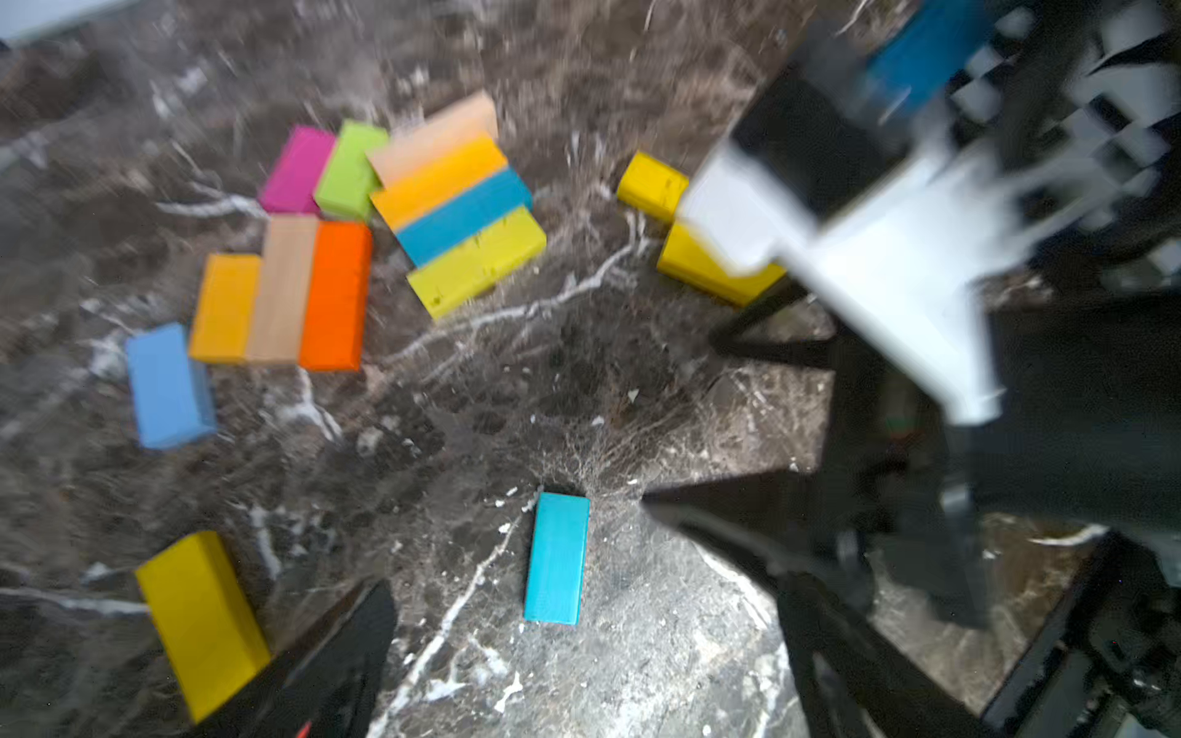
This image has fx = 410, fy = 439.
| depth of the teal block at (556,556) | 0.22 m. |
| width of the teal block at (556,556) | 0.03 m. |
